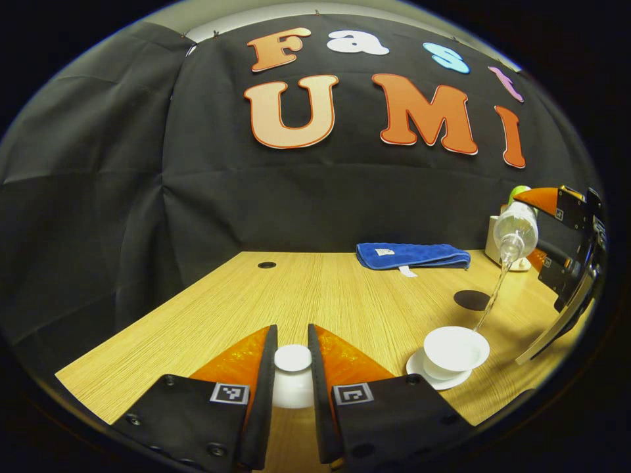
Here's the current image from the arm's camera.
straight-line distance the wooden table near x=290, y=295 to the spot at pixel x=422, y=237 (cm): 51
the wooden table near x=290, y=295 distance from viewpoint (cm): 42
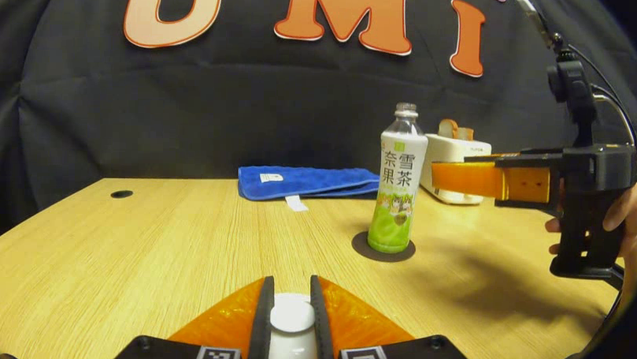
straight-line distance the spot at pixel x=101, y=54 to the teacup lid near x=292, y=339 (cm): 76
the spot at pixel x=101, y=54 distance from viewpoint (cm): 39
